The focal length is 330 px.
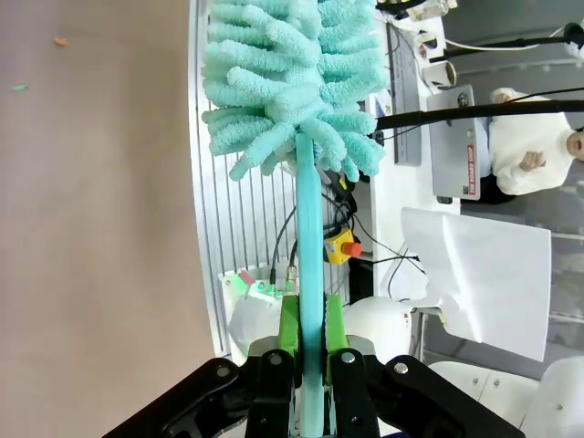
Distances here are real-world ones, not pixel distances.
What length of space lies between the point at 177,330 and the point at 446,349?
9.851 feet

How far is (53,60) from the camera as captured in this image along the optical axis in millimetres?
337

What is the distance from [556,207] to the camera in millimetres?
1835

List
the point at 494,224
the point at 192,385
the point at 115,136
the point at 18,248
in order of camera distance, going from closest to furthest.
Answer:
the point at 192,385
the point at 18,248
the point at 115,136
the point at 494,224

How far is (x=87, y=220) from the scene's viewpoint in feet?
1.313

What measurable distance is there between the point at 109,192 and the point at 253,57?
396 mm

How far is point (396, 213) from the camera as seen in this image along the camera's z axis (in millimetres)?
911

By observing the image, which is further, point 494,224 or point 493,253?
point 493,253

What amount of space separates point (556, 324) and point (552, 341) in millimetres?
170

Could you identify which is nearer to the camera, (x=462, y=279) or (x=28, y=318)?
(x=28, y=318)

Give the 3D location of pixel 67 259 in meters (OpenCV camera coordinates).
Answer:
(-0.312, 0.049, 0.383)

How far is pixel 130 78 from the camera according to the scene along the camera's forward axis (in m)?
0.417

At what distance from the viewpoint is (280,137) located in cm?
11.6

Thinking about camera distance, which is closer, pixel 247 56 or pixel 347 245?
pixel 247 56

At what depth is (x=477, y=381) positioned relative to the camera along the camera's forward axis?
0.359 m

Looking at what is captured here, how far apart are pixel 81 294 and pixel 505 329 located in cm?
101.9

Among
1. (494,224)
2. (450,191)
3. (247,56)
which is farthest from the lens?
(450,191)

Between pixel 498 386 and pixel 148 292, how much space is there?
1.688 ft

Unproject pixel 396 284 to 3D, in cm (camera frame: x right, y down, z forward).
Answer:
(30.1, 17.5, 92.0)

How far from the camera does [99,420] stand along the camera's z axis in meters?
0.406

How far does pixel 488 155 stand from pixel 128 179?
1.627 m

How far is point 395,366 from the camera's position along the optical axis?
9.6cm

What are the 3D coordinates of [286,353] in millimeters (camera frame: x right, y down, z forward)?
(-2, 42, 103)
